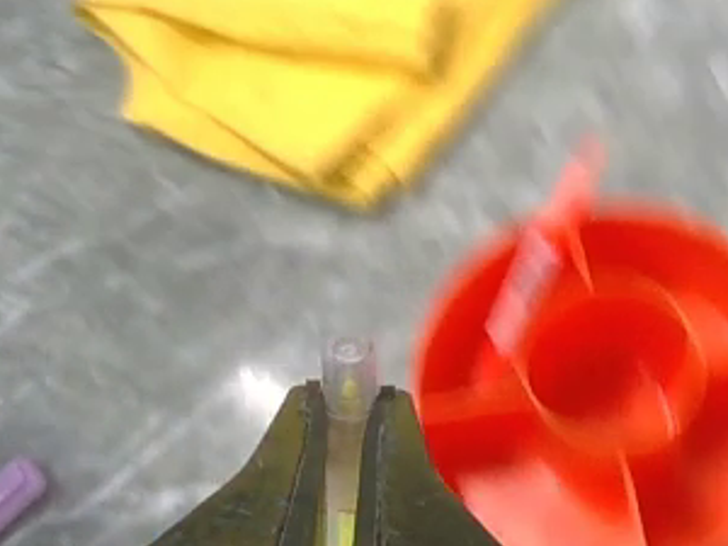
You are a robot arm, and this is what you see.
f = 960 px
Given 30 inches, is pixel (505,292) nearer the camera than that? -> yes
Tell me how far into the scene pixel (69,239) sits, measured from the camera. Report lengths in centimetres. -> 55.8 centimetres
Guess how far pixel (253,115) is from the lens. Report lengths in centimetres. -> 53.9 centimetres
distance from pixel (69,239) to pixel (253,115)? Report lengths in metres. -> 0.131 metres
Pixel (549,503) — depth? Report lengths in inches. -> 16.0 inches
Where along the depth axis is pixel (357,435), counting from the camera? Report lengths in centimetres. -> 12.3 centimetres
